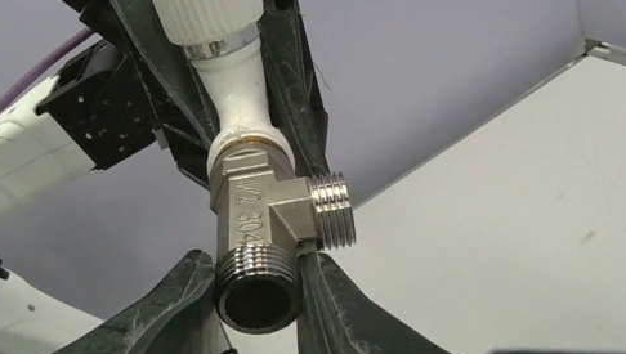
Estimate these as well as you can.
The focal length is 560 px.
How far into the scene is the point at (500, 254), counting from the camera?
Roughly 26.9 inches

Is the point at (77, 218) in excess of 70 inches from the lens? True or false?
False

The point at (450, 10) or the point at (500, 291), farther from camera?
The point at (450, 10)

Which one is closer up, the point at (515, 72) or the point at (39, 340)?
The point at (39, 340)

Give me the depth of the point at (376, 61).
Roughly 31.6 inches

What is the Euclidean distance between the point at (376, 61) and the point at (77, 218)?
Roughly 18.5 inches

